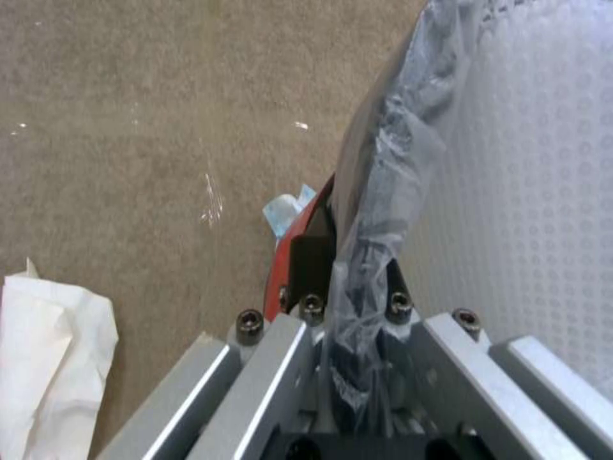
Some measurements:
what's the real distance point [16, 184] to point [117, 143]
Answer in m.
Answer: 0.109 metres
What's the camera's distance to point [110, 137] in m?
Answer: 0.400 metres
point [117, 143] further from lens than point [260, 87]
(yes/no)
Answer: no
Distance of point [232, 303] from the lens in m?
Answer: 0.372 metres
